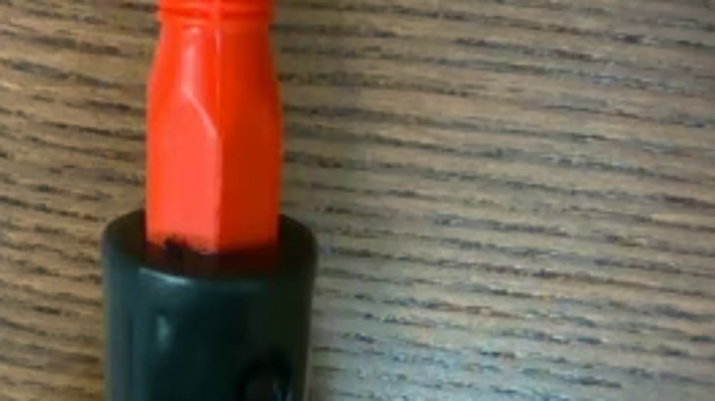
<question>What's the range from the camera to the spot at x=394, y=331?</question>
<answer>That's 9.0 cm.</answer>
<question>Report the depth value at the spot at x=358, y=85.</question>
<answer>Roughly 8.1 cm.</answer>
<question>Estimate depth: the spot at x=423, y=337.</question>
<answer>Somewhere near 9.1 cm.</answer>
